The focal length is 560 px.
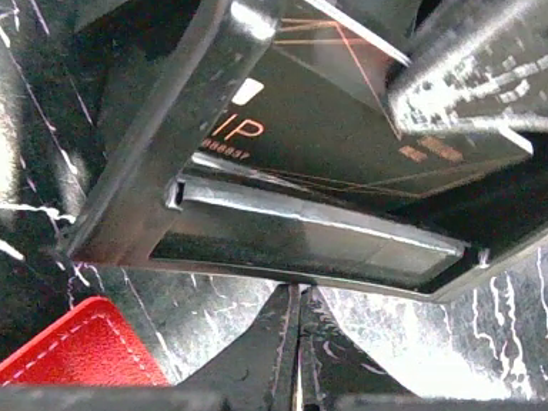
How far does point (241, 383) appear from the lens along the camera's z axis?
8.1cm

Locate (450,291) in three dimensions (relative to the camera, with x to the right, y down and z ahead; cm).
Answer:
(5.3, 2.6, 16.3)

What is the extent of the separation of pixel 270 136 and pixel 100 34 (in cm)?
5.3

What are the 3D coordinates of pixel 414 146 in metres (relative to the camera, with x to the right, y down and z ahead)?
(0.032, -0.014, 0.127)

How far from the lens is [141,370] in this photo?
0.458 ft

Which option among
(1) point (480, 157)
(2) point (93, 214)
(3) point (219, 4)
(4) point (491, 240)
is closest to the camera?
(3) point (219, 4)

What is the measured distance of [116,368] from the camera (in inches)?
5.34

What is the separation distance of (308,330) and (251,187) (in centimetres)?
3.2

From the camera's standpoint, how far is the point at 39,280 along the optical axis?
0.448ft

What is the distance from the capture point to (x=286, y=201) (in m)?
0.121

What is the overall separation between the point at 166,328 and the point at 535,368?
203mm

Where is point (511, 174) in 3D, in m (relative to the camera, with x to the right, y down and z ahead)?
(0.064, -0.008, 0.147)

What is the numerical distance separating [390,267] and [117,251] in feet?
0.242

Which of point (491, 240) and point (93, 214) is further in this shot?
point (491, 240)

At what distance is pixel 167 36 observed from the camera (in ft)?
0.373

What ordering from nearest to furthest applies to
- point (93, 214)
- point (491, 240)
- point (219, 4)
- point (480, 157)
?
1. point (219, 4)
2. point (93, 214)
3. point (480, 157)
4. point (491, 240)

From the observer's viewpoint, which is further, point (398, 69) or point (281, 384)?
point (398, 69)

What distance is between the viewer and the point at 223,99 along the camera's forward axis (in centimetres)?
8.7

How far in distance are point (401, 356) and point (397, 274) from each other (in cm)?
7.0

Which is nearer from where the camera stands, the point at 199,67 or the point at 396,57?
the point at 199,67

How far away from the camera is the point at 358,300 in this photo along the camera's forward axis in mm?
196

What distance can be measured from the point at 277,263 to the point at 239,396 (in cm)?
6.0

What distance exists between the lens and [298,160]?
12.8 cm
